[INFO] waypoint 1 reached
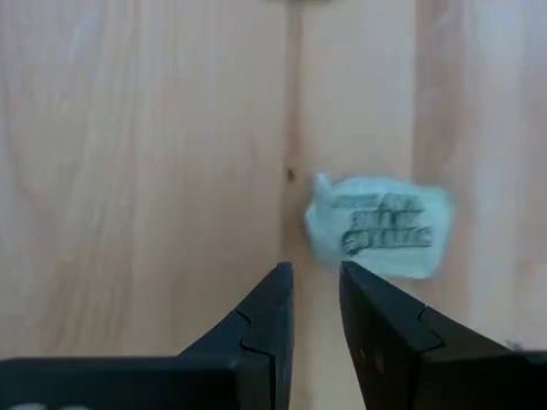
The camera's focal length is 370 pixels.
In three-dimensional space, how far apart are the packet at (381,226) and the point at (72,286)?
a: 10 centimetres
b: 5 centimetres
a
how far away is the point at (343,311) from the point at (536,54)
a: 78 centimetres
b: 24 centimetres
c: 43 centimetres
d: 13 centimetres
d
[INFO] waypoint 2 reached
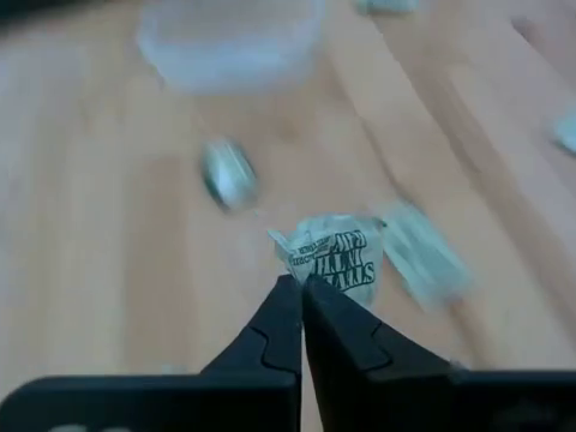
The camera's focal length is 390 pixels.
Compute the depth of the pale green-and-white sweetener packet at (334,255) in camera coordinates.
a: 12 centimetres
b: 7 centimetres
a
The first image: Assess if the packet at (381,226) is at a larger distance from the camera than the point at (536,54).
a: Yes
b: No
b
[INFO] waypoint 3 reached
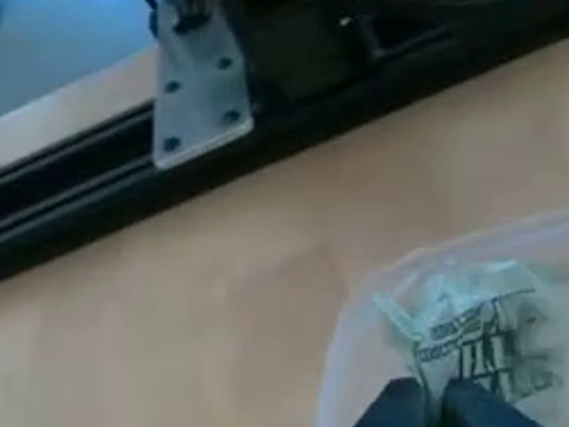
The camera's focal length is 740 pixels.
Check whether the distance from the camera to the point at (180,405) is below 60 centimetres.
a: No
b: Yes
b
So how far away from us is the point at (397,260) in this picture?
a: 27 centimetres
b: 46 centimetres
a
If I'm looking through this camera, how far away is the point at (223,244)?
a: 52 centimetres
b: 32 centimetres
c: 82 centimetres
b
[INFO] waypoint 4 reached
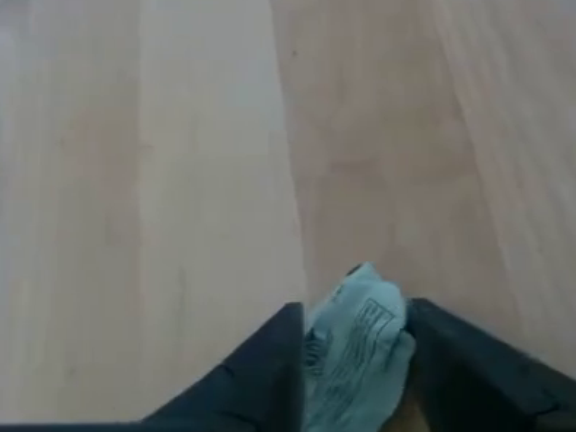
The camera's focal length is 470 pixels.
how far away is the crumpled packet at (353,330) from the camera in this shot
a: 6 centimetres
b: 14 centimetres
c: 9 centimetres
c
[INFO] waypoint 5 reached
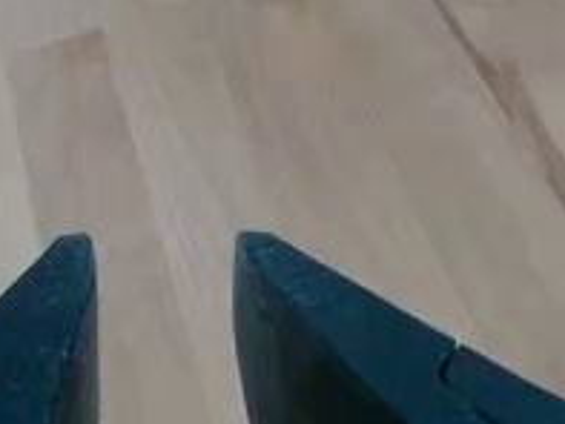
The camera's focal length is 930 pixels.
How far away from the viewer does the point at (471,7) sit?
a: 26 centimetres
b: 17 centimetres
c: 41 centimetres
c
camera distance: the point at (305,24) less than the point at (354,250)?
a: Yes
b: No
b
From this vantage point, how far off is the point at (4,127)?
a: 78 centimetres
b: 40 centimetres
b
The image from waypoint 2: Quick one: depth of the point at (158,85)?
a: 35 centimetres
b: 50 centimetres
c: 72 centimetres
a
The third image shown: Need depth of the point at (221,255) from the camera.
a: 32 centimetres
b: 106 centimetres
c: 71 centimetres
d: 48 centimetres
a
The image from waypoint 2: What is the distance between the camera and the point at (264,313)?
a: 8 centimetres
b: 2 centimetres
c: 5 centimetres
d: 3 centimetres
a
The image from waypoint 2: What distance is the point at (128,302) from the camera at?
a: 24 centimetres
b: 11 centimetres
a
